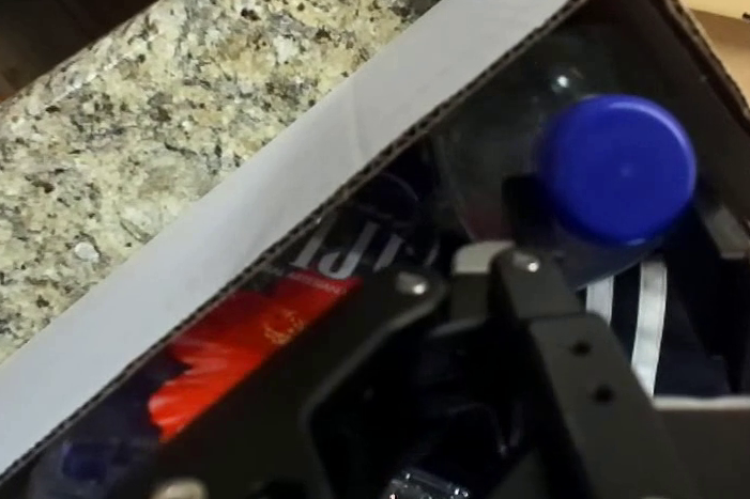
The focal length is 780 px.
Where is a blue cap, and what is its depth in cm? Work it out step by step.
Pixel: (616, 154)
Opposite edges: (536, 170), (695, 170)
Size in pixels = 695 − 536 = 159 px
Physical size ≈ 3.0 cm
Distance = focal length × physical size / size in pixels = 780 × 3.0 / 159 = 14.7 cm
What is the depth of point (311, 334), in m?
0.108
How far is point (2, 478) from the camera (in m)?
0.166
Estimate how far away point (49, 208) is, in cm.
40.5
